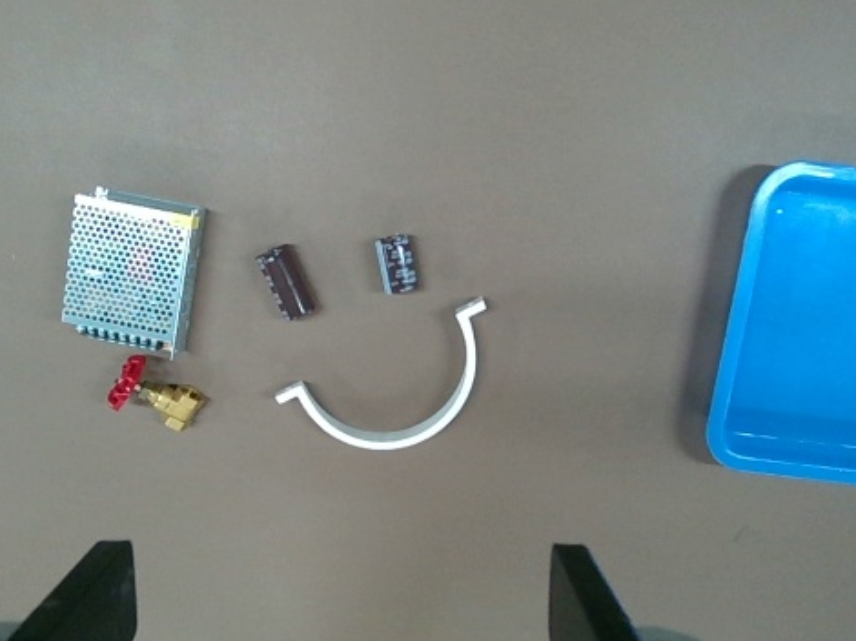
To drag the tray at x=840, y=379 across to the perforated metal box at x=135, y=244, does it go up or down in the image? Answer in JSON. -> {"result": "up"}
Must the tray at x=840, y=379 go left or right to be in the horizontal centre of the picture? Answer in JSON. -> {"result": "left"}
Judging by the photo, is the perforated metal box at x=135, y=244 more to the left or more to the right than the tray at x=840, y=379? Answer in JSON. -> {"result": "left"}
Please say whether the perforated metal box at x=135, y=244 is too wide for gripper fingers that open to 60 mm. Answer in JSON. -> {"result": true}
